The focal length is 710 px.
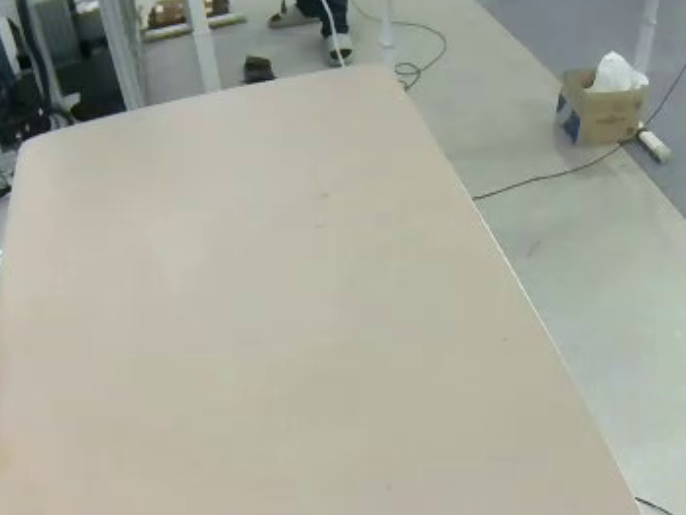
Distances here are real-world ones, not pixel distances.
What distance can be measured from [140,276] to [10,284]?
0.583 feet

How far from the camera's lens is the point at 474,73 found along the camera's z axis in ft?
9.770

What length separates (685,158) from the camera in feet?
8.237

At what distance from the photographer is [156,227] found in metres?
0.874

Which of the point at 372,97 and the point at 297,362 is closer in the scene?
the point at 297,362

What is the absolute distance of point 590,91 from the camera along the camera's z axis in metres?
2.455

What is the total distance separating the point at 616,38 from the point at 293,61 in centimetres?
160.4

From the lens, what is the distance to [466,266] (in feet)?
2.603

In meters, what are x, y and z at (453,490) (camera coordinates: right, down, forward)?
(0.098, 0.204, 0.591)

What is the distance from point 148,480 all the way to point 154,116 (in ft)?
2.105

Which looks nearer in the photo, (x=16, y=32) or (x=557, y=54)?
(x=16, y=32)

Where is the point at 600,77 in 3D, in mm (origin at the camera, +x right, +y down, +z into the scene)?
(988, -714, 2548)

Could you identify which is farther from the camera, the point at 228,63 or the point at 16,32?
the point at 228,63

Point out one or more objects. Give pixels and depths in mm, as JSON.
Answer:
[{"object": "table", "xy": [268, 382], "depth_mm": 689}]

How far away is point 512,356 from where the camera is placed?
0.696 m

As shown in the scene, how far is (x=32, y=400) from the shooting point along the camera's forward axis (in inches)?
27.03

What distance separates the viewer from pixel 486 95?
2.840 meters

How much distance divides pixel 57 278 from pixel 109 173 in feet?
0.690
